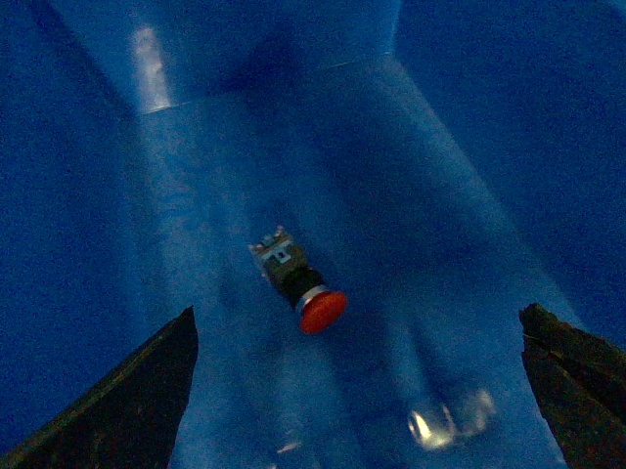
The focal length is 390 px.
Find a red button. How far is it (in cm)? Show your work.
Location: (325, 308)
Opposite edges: (302, 330), (340, 292)
Size in pixels = sqrt((340 - 302)**2 + (330 - 292)**2) = 54 px
Actual size ~ 3.5 cm
Depth = focal length * actual size / size in pixels = 390 * 3.5 / 54 = 25.3 cm
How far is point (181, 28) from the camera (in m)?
0.345
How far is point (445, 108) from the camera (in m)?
0.379
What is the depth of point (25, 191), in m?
0.194
